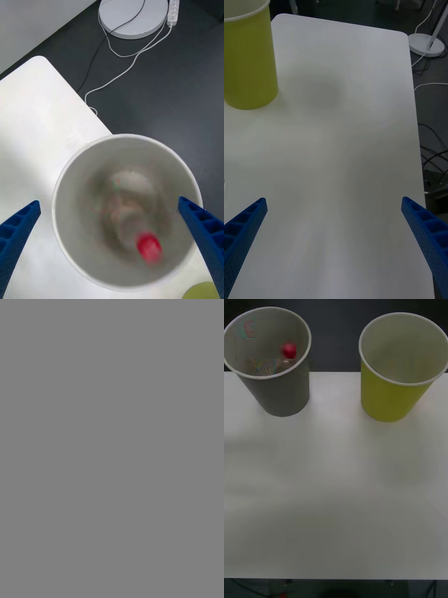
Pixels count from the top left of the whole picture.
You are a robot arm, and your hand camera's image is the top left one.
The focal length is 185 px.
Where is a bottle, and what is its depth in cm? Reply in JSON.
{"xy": [147, 245], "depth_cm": 30.3}
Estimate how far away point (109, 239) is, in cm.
37.1
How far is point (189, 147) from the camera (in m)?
1.22
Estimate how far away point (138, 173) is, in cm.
40.5
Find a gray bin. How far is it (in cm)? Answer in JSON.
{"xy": [75, 210], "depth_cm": 32.5}
